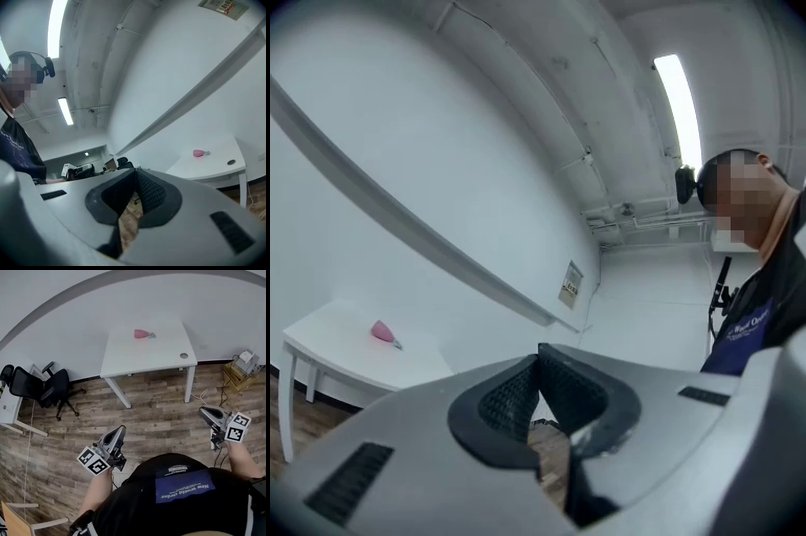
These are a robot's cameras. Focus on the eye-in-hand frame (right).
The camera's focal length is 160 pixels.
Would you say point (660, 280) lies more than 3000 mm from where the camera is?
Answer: no
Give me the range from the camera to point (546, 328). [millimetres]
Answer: 1934 mm
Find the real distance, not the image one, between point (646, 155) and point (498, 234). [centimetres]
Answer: 194.4 cm
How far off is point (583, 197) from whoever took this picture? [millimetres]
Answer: 2136 mm
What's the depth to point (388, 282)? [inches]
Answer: 30.5 in
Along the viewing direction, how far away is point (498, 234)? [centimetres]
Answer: 122.6 cm
